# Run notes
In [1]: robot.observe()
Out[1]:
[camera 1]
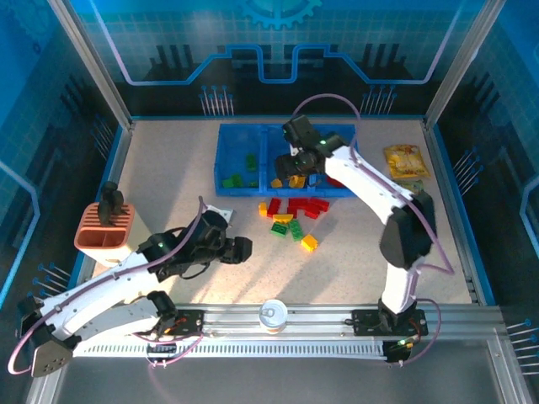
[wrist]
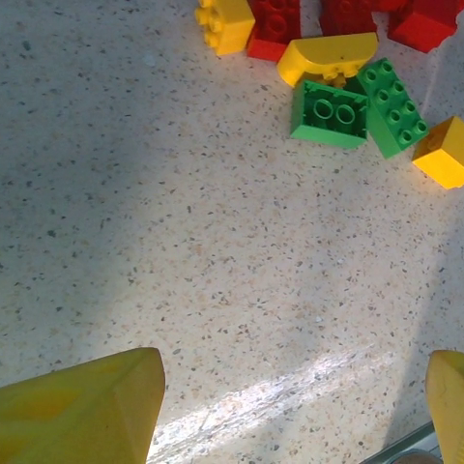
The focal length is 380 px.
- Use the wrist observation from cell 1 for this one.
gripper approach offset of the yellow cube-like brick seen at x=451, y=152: 19.2 centimeters
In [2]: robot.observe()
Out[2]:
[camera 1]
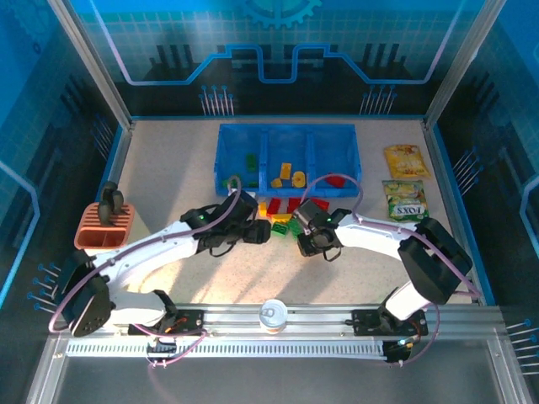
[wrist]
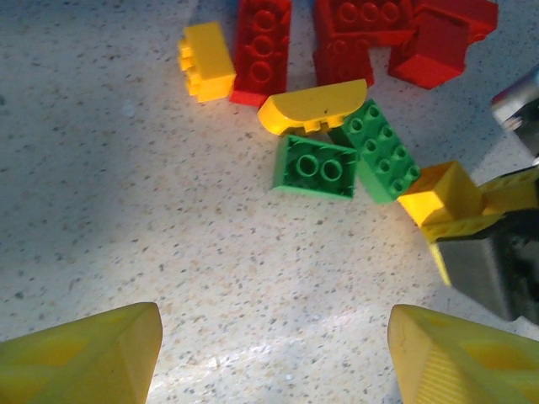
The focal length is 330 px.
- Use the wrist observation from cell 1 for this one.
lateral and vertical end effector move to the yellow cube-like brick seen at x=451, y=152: Right by 10.8 centimeters, up by 0.4 centimeters
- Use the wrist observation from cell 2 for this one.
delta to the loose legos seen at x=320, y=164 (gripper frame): Right by 2.8 centimeters, up by 0.1 centimeters, forward by 12.4 centimeters
